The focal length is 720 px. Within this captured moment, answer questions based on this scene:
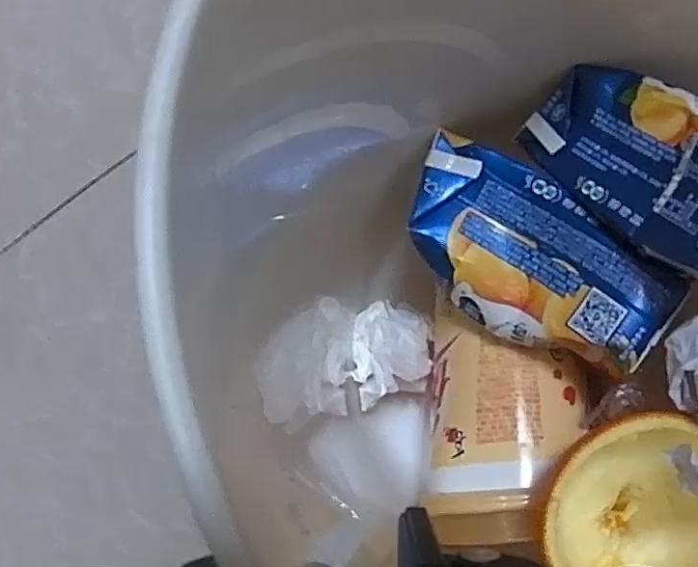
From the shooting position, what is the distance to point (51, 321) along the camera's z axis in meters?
0.345

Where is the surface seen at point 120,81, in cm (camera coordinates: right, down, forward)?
(-12.4, -11.1, 37.2)

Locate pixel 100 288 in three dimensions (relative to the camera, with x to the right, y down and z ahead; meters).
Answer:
(-0.122, 0.001, 0.347)

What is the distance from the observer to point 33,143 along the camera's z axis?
371 mm

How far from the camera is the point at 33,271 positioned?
0.352 m

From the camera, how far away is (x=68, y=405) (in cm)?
33.5

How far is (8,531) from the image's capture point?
32.3cm

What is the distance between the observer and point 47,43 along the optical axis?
386 millimetres

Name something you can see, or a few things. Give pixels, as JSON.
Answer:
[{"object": "yellow-labelled bottle", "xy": [503, 411]}]

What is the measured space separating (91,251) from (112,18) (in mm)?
139

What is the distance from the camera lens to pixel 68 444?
0.331 m

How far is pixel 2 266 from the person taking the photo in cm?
35.4
